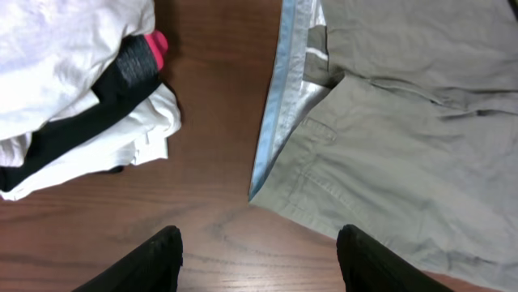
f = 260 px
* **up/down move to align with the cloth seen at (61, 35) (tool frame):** up by 6cm
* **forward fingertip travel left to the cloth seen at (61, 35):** 17cm
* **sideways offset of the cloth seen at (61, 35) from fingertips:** left by 17cm
